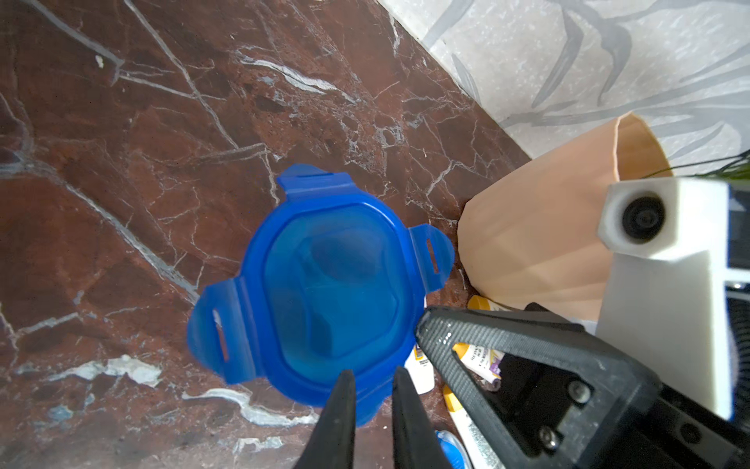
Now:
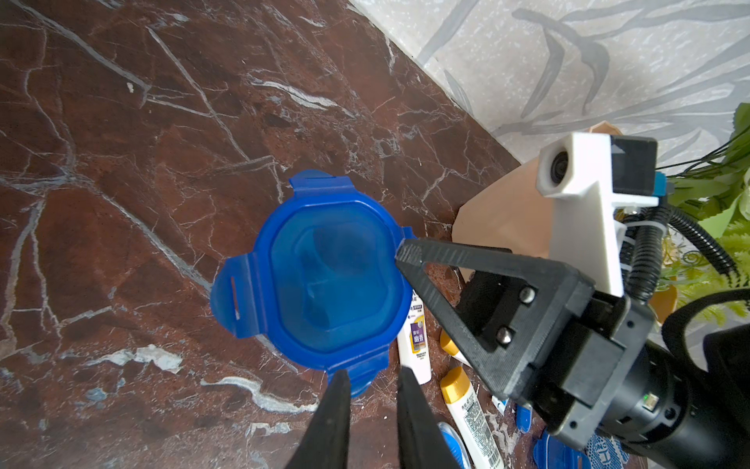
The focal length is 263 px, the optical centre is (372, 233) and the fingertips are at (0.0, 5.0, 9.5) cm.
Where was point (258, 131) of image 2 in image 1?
[248, 115]
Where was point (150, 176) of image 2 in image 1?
[124, 164]
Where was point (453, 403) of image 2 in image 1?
[456, 411]
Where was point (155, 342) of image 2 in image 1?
[129, 353]
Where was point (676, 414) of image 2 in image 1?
out of view
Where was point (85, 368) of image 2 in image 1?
[46, 384]
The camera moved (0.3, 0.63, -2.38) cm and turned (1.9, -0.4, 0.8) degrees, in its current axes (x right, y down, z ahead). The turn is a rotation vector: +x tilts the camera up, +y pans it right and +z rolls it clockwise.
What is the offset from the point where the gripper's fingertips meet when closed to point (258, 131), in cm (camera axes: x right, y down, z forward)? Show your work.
In image 1: (248, 115)
Lens distortion: small
Corrected for the turn = (248, 115) rotated by (-1.9, 0.4, -0.8) degrees = (250, 127)
Disparity in x = 250 - 258 = -8 px, too small to triangulate
Depth ≈ 27.9 cm
Right of the camera ≈ -12.1 cm
Down from the camera ≈ -10.2 cm
From the fingertips = (right, down, depth) - fingertips = (-12.1, -10.2, 27.9) - (0.0, 5.0, 9.5) = (-12.1, -15.2, 18.4) cm
Is that point where the fingertips would close? no
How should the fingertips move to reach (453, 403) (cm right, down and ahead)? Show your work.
In image 1: (456, 411)
Lens distortion: small
Corrected for the turn = (456, 411) rotated by (-1.9, 0.4, -0.8) degrees = (463, 423)
Disparity in y = 423 - 403 = 20 px
Pixels from centre = 423 - 233 = 190 px
Depth = (focal length · move down - pixels from centre · move ahead) / disparity = (263 · 0.63 - 190 · (-2.38)) / 20 = (165.69 - (-452.2)) / 20 = 617.89 / 20 = 30.9 cm
Right of the camera ≈ 9.5 cm
Down from the camera ≈ 18.7 cm
From the fingertips = (right, down, depth) - fingertips = (9.5, 18.7, 30.9) - (0.0, 5.0, 9.5) = (9.5, 13.7, 21.4) cm
Is that point where the fingertips would close? no
